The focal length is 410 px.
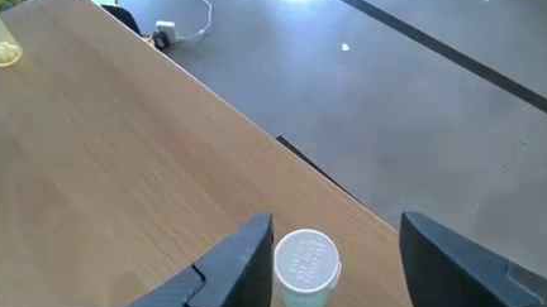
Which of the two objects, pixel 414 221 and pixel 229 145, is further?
pixel 229 145

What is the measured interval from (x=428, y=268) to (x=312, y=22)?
189.6cm

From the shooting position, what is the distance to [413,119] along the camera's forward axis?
152.8cm

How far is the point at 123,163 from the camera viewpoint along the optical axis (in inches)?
10.25

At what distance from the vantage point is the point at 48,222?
0.240 meters

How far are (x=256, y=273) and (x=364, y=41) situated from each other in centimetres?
182.4

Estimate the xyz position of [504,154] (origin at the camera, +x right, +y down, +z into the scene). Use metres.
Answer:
(0.841, 0.004, 1.421)

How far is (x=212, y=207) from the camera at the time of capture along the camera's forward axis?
0.793 ft

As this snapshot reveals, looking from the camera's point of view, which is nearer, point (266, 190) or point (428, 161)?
point (266, 190)

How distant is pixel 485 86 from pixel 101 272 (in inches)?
67.71

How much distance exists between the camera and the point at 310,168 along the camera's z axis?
254mm

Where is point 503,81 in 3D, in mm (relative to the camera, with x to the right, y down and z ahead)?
(956, -301, 1629)

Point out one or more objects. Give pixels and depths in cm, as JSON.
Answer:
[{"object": "green bottle", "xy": [305, 272], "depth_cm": 15.6}]

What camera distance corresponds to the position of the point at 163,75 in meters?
0.303

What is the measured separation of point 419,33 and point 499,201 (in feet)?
2.835

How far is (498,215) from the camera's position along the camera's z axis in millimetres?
1288

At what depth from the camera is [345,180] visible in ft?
4.552

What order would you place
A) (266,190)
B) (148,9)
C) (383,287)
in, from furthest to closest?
(148,9), (266,190), (383,287)
